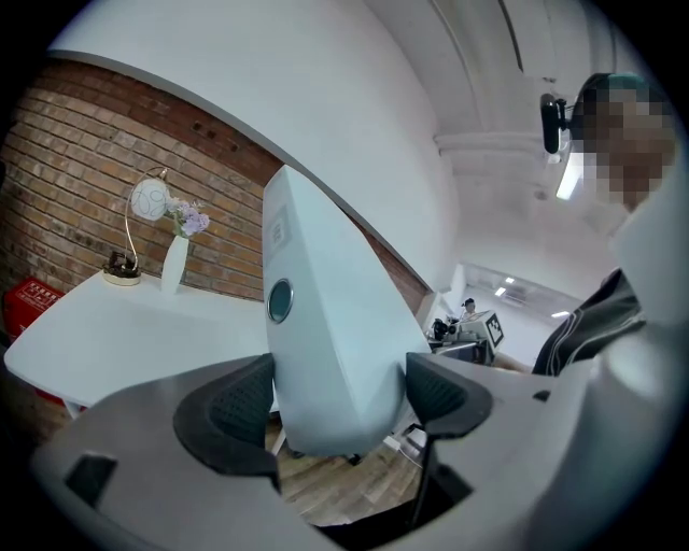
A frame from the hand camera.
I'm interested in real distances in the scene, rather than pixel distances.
How far apart, point to point, are pixel [273, 139] and pixel [405, 152]?
=> 40.4 inches
Does pixel [395, 246] or pixel [213, 353] sit farther from the camera?
=> I think pixel [395, 246].
Report the depth value at pixel [405, 152].
=> Approximately 41.3 inches.
How far back from the lens is pixel [273, 139]?
=> About 19.7 inches.
Tell me the distance between pixel [321, 154] and pixel [213, 194].
=> It comes to 20.1 inches.
